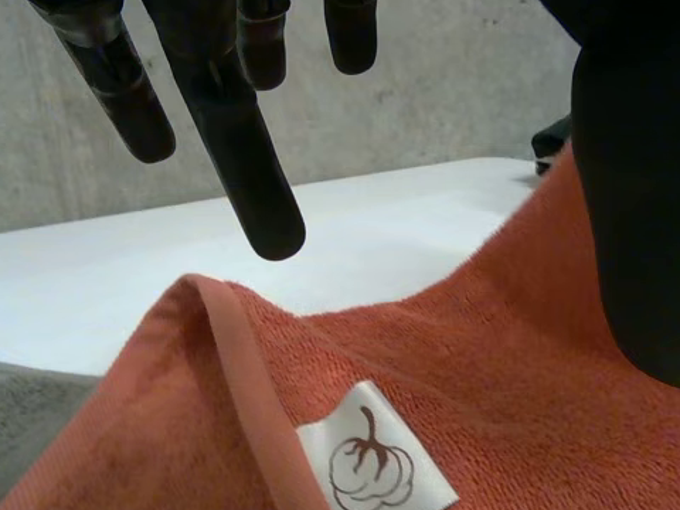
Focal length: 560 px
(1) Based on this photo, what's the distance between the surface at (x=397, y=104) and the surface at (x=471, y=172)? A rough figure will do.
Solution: roughly 6 in
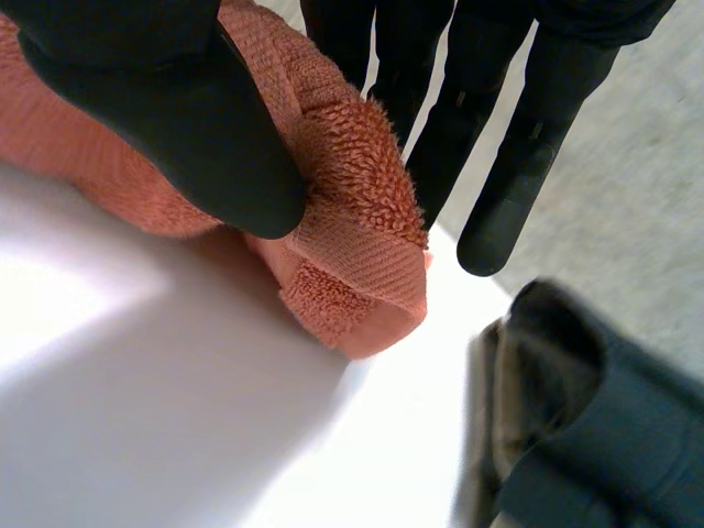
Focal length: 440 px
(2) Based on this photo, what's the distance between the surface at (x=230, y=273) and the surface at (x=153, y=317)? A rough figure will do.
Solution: roughly 2 in
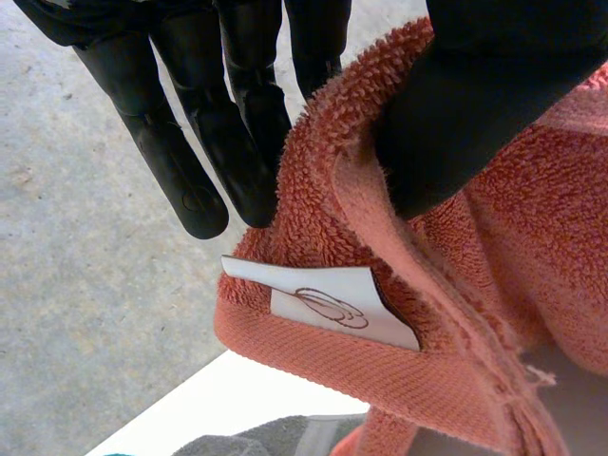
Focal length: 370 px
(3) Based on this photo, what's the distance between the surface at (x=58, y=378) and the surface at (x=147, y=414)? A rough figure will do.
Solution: roughly 6 in
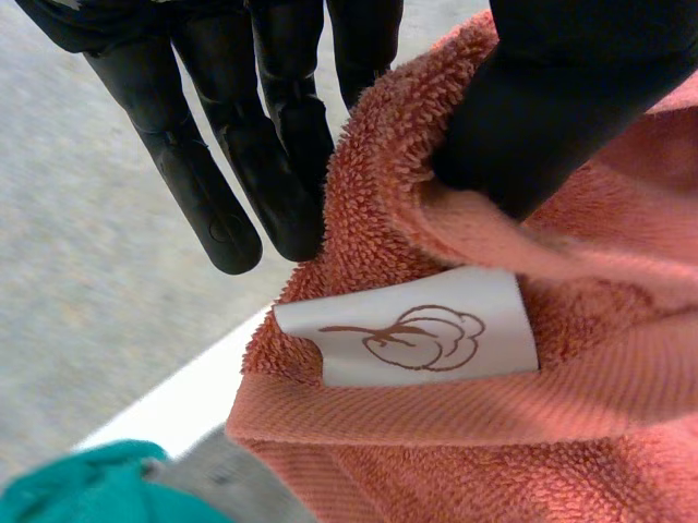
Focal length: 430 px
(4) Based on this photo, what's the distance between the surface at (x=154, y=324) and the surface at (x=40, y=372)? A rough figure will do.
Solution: roughly 6 in
